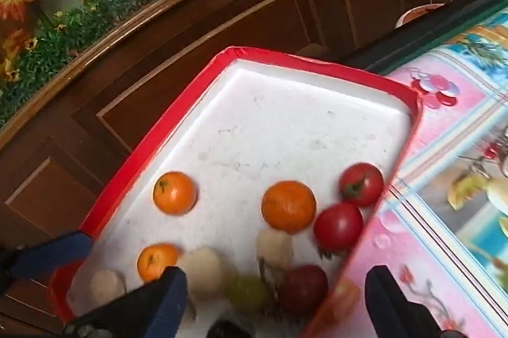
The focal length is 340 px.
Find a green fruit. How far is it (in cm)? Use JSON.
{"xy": [249, 294], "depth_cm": 19.2}
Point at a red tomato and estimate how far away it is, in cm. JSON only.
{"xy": [360, 184], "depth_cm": 19.8}
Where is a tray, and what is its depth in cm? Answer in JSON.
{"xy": [261, 118], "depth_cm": 28.9}
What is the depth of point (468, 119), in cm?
23.5
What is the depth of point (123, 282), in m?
0.242
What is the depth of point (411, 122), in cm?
24.4
